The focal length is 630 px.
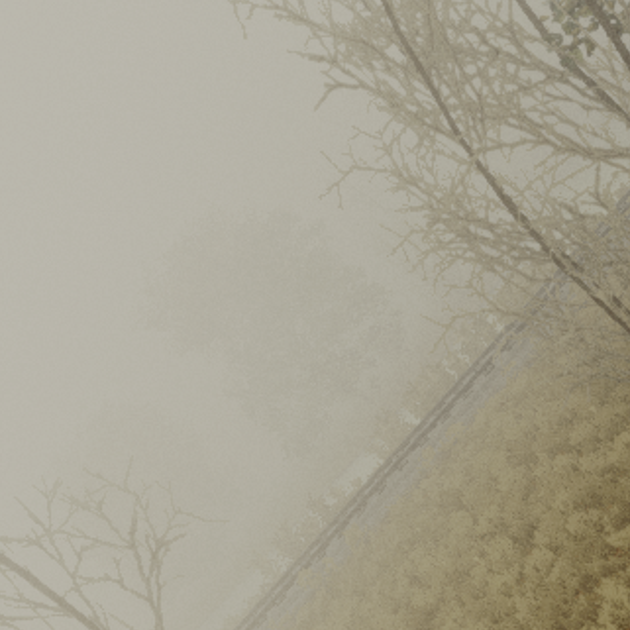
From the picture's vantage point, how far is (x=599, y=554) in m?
7.69

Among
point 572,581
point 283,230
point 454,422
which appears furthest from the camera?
point 283,230

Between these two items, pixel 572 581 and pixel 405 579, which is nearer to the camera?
pixel 572 581

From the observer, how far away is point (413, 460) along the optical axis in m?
18.7

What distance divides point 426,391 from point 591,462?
15.3m

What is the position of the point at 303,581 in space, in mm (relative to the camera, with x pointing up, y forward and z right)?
(-7956, 17608, -343)

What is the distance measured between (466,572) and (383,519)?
6.76 m

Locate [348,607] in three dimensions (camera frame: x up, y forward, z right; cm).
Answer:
(-695, 1389, 79)

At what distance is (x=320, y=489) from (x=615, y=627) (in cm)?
2995

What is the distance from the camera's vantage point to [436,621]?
9906mm

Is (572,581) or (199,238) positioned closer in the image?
(572,581)

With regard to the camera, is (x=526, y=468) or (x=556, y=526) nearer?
(x=556, y=526)

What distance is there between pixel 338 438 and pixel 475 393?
27.5m

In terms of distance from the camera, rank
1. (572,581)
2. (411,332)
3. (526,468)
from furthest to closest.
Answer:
(411,332)
(526,468)
(572,581)

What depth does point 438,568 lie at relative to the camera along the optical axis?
10654 millimetres

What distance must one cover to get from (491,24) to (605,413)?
5917 mm

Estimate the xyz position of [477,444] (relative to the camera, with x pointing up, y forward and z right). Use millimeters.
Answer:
(-3435, 15829, 4276)
